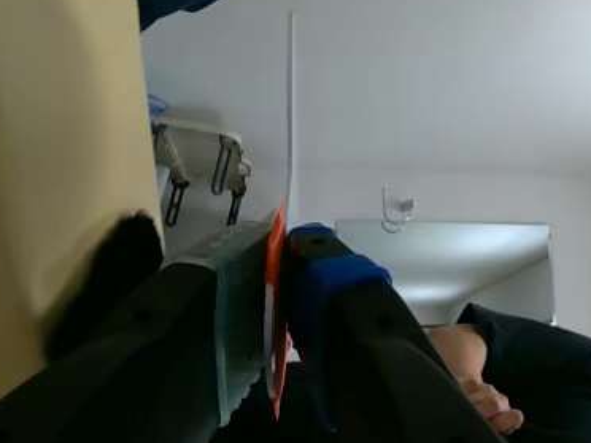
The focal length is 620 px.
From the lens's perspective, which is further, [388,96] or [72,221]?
[388,96]

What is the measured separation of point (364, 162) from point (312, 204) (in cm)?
28.4

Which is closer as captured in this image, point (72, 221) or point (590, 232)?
point (72, 221)

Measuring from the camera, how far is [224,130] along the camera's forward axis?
2061mm

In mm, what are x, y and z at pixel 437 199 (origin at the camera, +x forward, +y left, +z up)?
(2464, -571, 89)

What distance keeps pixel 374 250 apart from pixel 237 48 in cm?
118.7

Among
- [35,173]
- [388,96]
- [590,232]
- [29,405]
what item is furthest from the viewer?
[590,232]

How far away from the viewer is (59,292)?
14.9 cm

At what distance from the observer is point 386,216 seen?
99.18 inches

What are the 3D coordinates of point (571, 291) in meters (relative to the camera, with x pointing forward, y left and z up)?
(2.338, -1.072, -0.272)

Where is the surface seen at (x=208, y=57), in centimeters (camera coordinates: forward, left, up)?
(174.9, 23.8, 45.4)

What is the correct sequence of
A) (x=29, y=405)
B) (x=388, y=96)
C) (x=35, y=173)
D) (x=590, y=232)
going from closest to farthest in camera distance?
(x=29, y=405)
(x=35, y=173)
(x=388, y=96)
(x=590, y=232)

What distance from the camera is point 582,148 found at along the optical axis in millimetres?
2121

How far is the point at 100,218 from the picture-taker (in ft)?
0.567

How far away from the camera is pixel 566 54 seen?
5.227 ft

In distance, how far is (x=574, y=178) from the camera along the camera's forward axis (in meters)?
2.382

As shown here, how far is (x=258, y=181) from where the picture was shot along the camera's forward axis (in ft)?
8.357

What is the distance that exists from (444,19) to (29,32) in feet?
4.926

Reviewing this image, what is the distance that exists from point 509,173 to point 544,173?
135 millimetres

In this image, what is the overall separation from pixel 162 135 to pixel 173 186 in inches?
17.95

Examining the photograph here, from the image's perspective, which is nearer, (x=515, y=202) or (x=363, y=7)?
(x=363, y=7)

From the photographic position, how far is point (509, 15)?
1.456m

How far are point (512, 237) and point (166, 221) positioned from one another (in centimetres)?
139.3
